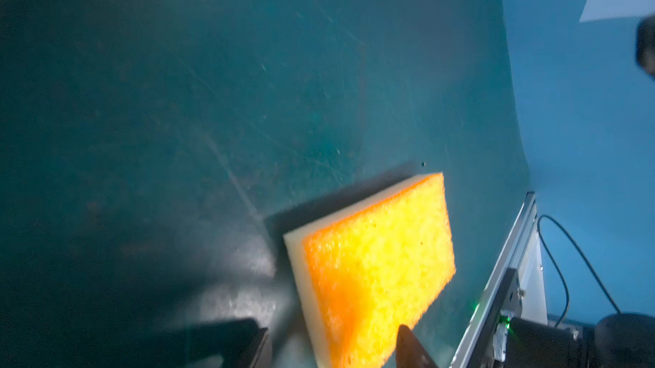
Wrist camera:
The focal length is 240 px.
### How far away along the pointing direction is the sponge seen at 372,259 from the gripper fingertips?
28 millimetres.

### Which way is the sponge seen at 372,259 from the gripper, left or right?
Right.

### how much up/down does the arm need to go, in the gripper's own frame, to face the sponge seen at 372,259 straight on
Up by 12 millimetres.

